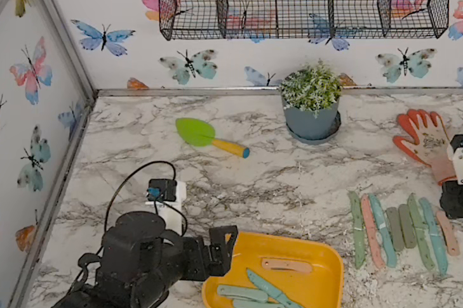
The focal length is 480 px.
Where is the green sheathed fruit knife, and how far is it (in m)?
(355, 196), 1.037 m
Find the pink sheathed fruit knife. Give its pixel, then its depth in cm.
(368, 213), 100.2 cm
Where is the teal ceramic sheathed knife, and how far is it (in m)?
(378, 215), 1.002 m
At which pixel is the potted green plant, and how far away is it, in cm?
(311, 94), 101.2 cm
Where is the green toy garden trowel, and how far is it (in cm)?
(198, 132), 115.5 cm
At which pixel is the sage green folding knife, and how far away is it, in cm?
(392, 218), 100.1 cm
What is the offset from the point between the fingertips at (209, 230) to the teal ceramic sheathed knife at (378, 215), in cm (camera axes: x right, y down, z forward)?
31.1, 1.7, 24.6
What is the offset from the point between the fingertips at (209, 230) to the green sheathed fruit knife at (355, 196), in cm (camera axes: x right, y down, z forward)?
26.6, -2.0, 28.1
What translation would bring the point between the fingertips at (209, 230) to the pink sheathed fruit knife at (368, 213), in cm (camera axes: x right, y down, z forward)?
28.8, 1.3, 24.6
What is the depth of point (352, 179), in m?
1.064
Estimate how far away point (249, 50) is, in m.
1.192
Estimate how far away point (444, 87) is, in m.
1.280
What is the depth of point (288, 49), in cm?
119.6
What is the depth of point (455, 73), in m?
1.246
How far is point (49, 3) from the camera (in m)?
1.037
